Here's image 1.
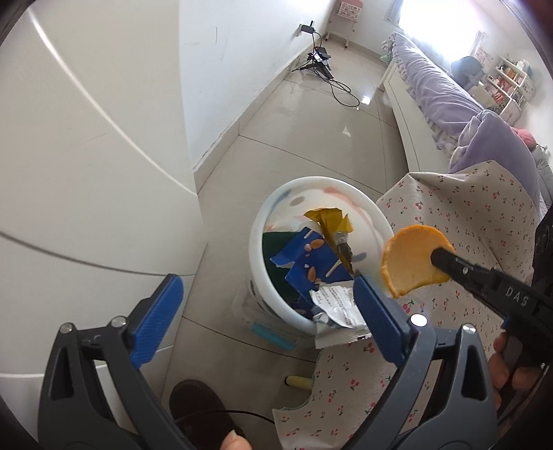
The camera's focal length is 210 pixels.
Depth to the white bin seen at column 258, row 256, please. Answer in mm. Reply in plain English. The image puts the white bin seen at column 258, row 256 at a depth of 198 millimetres.
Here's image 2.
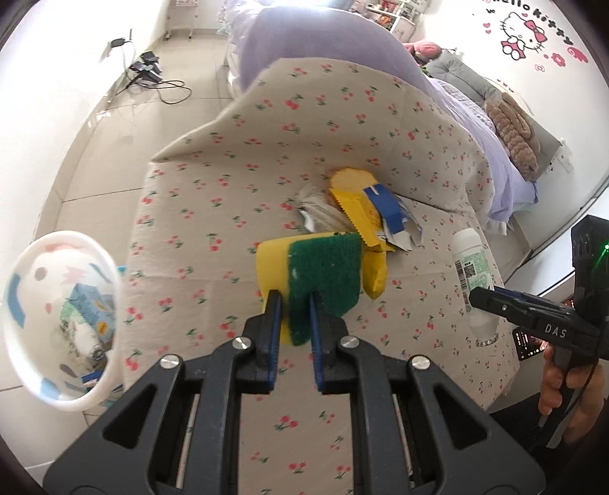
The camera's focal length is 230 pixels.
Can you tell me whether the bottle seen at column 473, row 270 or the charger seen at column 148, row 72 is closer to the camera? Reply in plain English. Between the charger seen at column 148, row 72 and the bottle seen at column 473, row 270, the nearer to the camera turns out to be the bottle.
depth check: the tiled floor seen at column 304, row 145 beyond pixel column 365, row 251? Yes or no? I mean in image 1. yes
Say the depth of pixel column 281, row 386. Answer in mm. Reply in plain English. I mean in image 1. Looking through the camera, pixel column 281, row 386 is about 377 millimetres away.
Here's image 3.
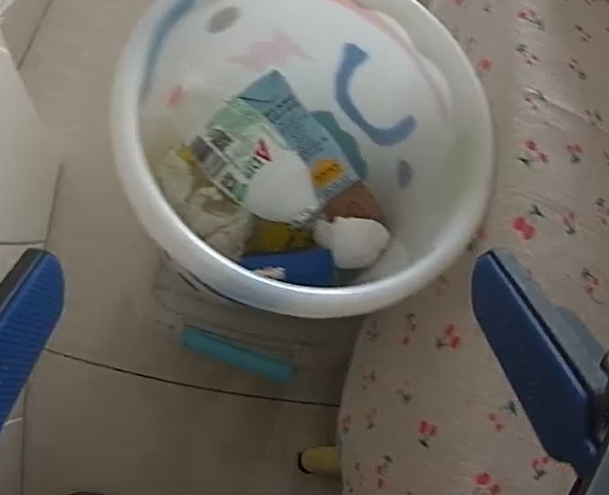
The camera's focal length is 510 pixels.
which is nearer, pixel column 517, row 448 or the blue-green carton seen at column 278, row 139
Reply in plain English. In this photo, of pixel column 517, row 448 and the blue-green carton seen at column 278, row 139, the one closer to the camera is pixel column 517, row 448.
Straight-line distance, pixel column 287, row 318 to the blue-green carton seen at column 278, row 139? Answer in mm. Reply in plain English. distance from pixel column 287, row 318 to the blue-green carton seen at column 278, row 139 is roughly 148 millimetres
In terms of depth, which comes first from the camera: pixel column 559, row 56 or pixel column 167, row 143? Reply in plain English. Of pixel column 559, row 56 and pixel column 167, row 143, the camera is closer to pixel column 559, row 56.
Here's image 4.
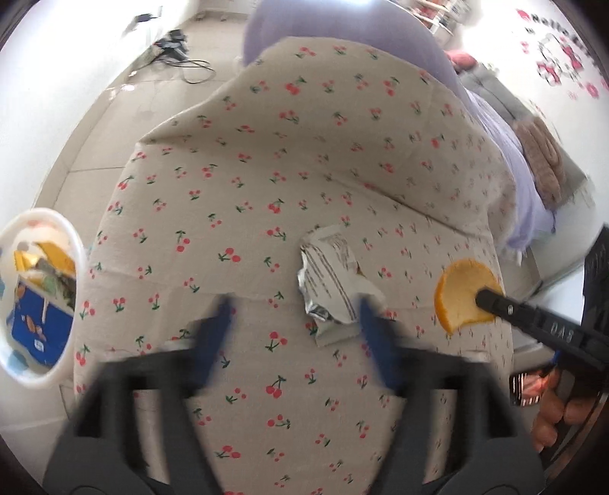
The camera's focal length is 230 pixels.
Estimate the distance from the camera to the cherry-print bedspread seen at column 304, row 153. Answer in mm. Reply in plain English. From where the picture was taken, the cherry-print bedspread seen at column 304, row 153 is about 238 millimetres away.
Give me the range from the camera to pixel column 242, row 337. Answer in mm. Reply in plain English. The distance from the camera to pixel column 242, row 337 is 157 millimetres.
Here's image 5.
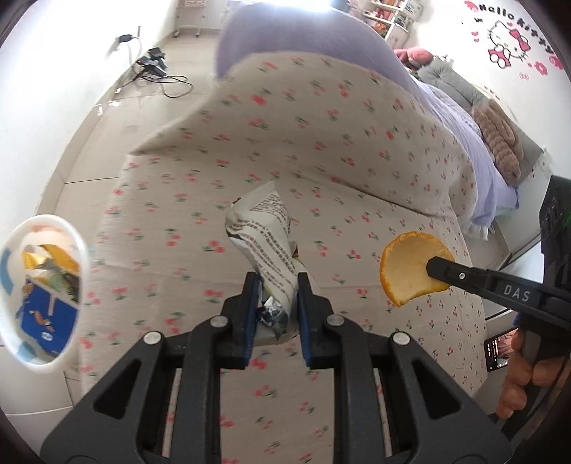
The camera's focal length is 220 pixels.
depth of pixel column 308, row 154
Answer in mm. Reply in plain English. From the look of it, pixel column 308, row 154 is 252 millimetres from the camera.
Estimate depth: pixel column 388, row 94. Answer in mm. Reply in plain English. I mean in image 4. The estimated depth of pixel column 388, row 94 from the camera is 170 millimetres.
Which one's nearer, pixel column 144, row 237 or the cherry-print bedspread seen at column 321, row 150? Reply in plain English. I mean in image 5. Looking at pixel column 144, row 237 and the cherry-print bedspread seen at column 321, row 150, the camera sits closer to pixel column 144, row 237.
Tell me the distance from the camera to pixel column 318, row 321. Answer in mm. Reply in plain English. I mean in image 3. From the lens, pixel column 318, row 321 is about 395 millimetres away.
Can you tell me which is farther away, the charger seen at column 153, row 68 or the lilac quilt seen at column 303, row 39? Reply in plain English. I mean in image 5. Comparing how far the charger seen at column 153, row 68 and the lilac quilt seen at column 303, row 39 are from the camera, the farther is the charger.
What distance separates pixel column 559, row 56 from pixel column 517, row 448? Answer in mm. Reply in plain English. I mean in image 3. Going straight from pixel column 559, row 56 to pixel column 517, row 448 covers 211 millimetres.
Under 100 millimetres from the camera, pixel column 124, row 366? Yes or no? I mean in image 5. yes
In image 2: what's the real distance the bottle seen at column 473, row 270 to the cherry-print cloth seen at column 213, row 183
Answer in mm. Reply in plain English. Straight-line distance, the bottle seen at column 473, row 270 to the cherry-print cloth seen at column 213, row 183: 280 millimetres.
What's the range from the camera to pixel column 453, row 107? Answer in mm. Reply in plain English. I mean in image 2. The estimated depth of pixel column 453, row 107 from the camera is 391 millimetres.
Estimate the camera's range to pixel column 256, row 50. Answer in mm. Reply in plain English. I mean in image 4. The image puts pixel column 256, row 50 at a depth of 184 millimetres.
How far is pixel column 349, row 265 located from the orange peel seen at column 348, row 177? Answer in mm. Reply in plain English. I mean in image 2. The orange peel seen at column 348, row 177 lies at a distance from pixel column 349, row 265 of about 161 millimetres.
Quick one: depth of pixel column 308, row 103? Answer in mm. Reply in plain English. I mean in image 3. The depth of pixel column 308, row 103 is 367 millimetres.
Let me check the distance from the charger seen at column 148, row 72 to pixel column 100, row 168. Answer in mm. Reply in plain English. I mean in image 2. Measured point to point, the charger seen at column 148, row 72 and pixel column 100, row 168 are 723 millimetres apart.
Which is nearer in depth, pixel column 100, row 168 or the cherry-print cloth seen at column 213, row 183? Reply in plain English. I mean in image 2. Of the two, pixel column 100, row 168 and the cherry-print cloth seen at column 213, row 183, the one nearest the camera is the cherry-print cloth seen at column 213, row 183.
